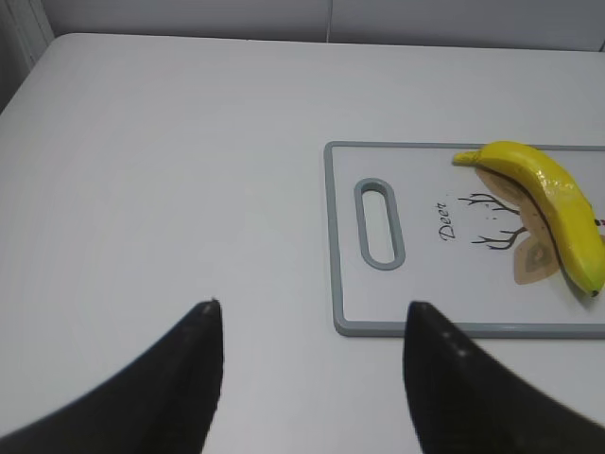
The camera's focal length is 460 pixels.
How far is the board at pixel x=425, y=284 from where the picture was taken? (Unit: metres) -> ~0.401 m
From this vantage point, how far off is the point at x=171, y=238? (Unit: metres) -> ~0.432 m
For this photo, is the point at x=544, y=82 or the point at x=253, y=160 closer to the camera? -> The point at x=253, y=160
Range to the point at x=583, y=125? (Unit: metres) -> ~0.554 m
